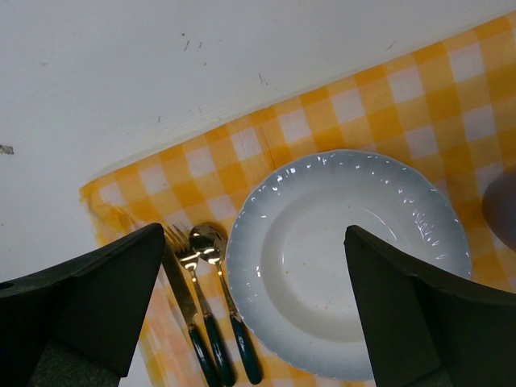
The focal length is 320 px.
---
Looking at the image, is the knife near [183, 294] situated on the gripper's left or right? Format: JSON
{"value": "left"}
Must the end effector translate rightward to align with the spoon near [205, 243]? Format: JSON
{"value": false}
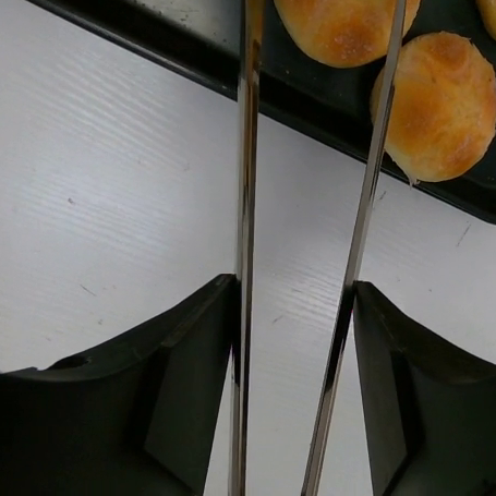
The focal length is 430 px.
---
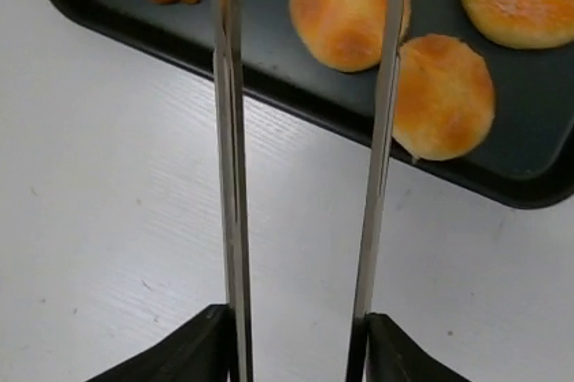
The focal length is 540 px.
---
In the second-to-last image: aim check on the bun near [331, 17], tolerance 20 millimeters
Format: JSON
{"value": false}
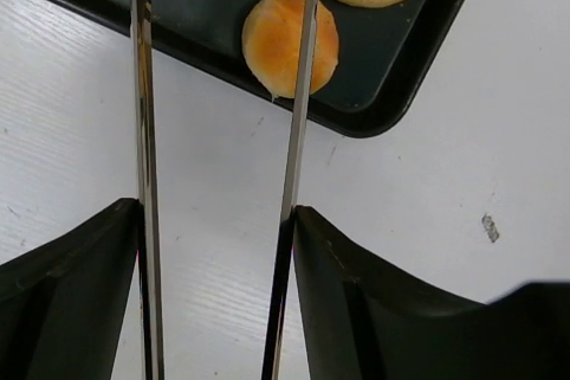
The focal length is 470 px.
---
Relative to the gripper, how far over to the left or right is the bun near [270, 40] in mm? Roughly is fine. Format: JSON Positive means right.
{"right_mm": 28}
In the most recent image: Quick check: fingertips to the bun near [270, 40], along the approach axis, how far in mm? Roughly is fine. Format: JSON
{"value_mm": 153}
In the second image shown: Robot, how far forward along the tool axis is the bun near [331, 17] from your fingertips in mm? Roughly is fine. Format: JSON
{"value_mm": 99}
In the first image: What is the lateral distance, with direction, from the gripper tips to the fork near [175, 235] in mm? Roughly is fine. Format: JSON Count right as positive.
{"right_mm": -88}
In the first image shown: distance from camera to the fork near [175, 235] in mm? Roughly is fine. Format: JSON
{"value_mm": 329}
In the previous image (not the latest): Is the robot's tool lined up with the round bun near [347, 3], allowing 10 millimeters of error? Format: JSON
{"value": false}
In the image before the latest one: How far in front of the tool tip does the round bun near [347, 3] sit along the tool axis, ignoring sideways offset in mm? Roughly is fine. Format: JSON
{"value_mm": 195}
